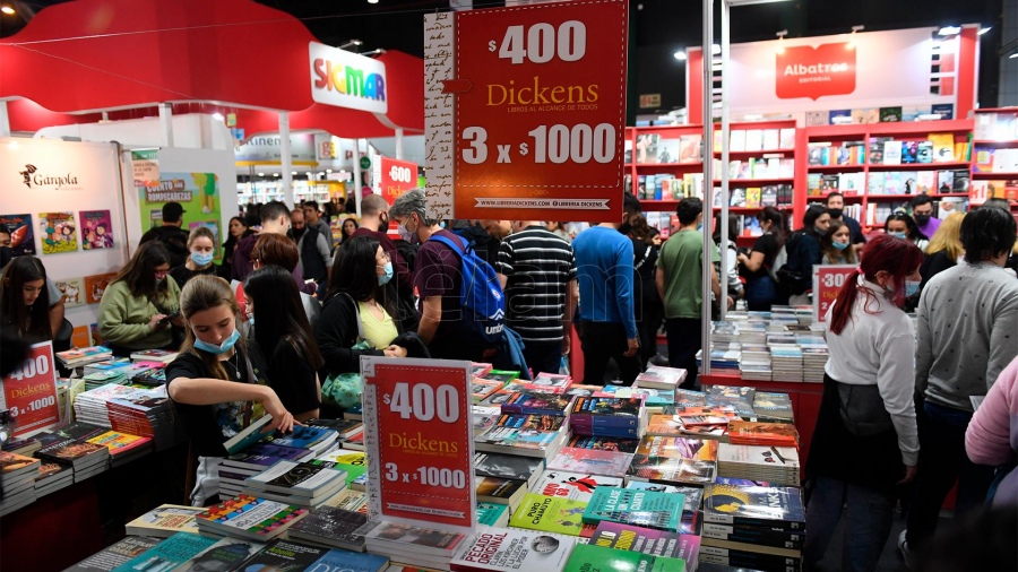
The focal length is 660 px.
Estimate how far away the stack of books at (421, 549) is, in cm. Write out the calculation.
Edge pixels: (364, 536), (457, 551)
Actual size ≈ 23.1 cm
Size in the image = sqrt((457 - 364)^2 + (551 - 536)^2) = 94 px
Distance from the camera = focal length * actual size / size in the image = 660 * 23.1 / 94 = 162.2 cm
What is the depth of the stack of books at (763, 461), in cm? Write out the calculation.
Edge pixels: (717, 461), (800, 467)
Actual size ≈ 27.4 cm
Size in the image = sqrt((800 - 717)^2 + (467 - 461)^2) = 83 px
Distance from the camera = focal length * actual size / size in the image = 660 * 27.4 / 83 = 217.9 cm
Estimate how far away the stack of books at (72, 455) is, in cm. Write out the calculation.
Edge pixels: (34, 454), (110, 454)
Actual size ≈ 28.6 cm
Size in the image = 110 - 34 = 76 px
Distance from the camera = focal length * actual size / size in the image = 660 * 28.6 / 76 = 248.4 cm
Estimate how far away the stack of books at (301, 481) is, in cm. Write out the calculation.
Edge pixels: (253, 476), (342, 490)
Actual size ≈ 26.7 cm
Size in the image = sqrt((342 - 253)^2 + (490 - 476)^2) = 90 px
Distance from the camera = focal length * actual size / size in the image = 660 * 26.7 / 90 = 195.8 cm
